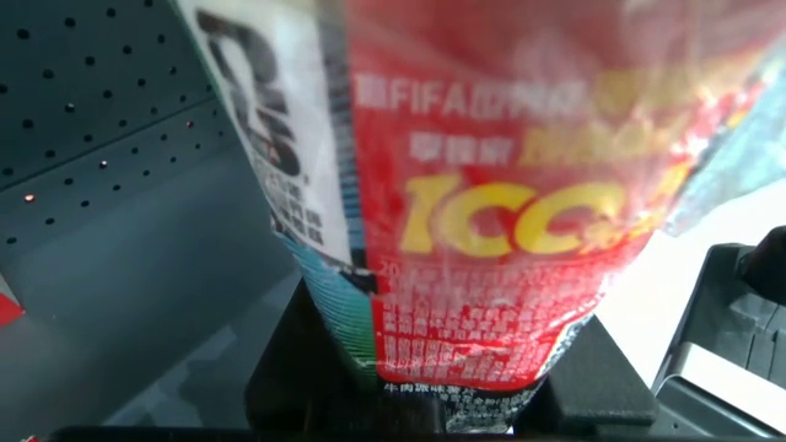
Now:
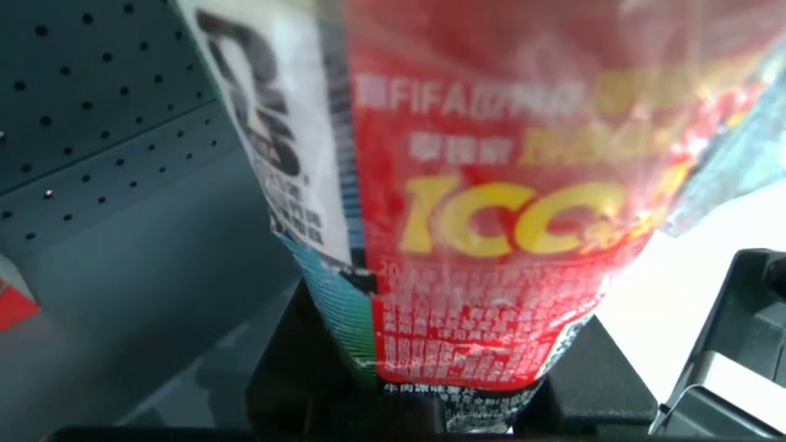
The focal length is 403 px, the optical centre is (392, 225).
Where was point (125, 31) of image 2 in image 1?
[108, 35]
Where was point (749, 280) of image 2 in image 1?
[722, 274]
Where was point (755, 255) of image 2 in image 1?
[727, 250]
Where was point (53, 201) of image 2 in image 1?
[34, 205]
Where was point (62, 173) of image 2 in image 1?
[44, 177]
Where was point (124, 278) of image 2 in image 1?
[109, 280]
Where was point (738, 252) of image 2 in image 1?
[711, 247]
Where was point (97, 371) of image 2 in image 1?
[82, 373]
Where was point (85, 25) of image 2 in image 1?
[68, 28]
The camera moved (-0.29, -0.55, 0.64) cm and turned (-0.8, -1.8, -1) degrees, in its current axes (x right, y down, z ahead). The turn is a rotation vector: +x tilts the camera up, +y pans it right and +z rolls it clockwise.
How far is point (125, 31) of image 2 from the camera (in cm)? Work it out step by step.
Same point in image 1: (108, 35)
Lens distortion: small
Without the rotation = (108, 35) rotated by (0.8, 1.8, 1) degrees = (128, 27)
Shift in y = 27 − 31 = -4 px, too small to triangulate
Depth ≈ 26.1 cm
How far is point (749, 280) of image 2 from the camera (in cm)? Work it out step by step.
Same point in image 1: (722, 274)
Lens distortion: small
Without the rotation = (722, 274) rotated by (0.8, 1.8, 1) degrees = (742, 276)
Shift in x = 742 − 749 = -7 px, too small to triangulate
Depth ≈ 47.2 cm
